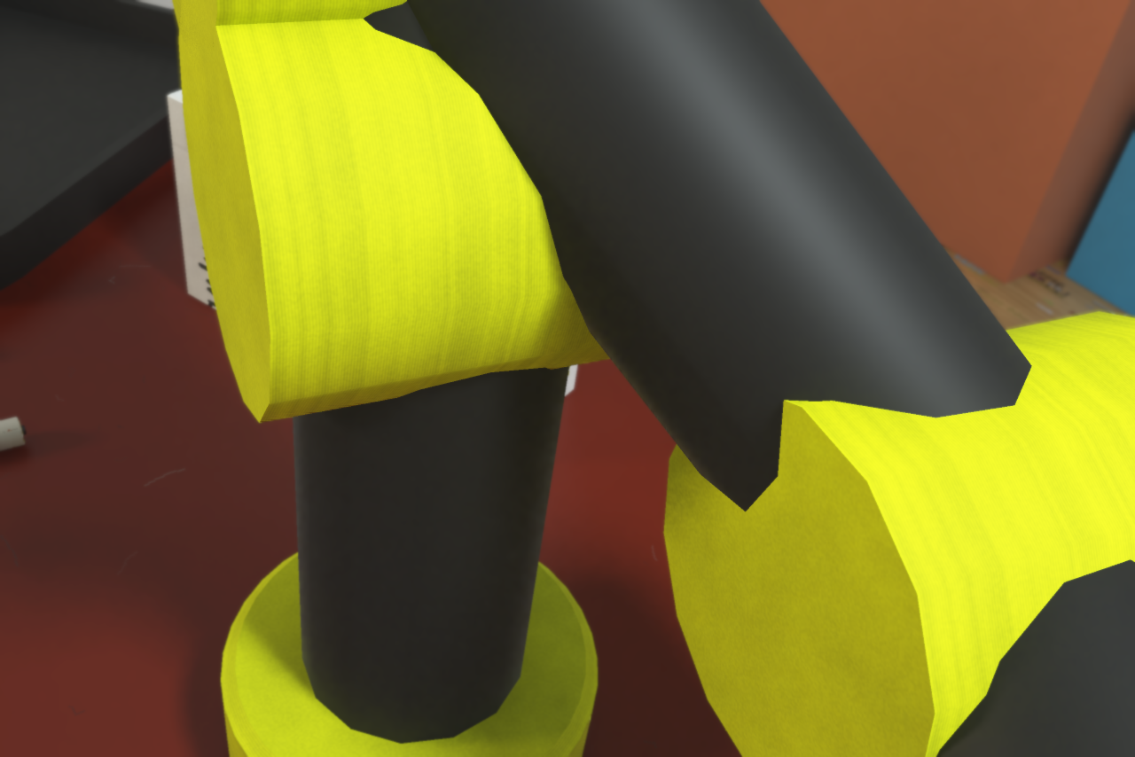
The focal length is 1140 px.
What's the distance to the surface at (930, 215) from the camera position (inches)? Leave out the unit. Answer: 84.3
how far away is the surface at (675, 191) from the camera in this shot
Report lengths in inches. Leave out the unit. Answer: 7.3
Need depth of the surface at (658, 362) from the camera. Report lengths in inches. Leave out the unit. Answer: 7.9
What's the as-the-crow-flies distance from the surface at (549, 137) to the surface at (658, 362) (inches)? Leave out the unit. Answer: 1.7
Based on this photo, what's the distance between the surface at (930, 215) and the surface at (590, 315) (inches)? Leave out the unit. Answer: 81.6
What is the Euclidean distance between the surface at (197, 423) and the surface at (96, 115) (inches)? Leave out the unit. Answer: 10.0
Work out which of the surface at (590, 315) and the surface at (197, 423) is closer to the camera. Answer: surface at (590, 315)
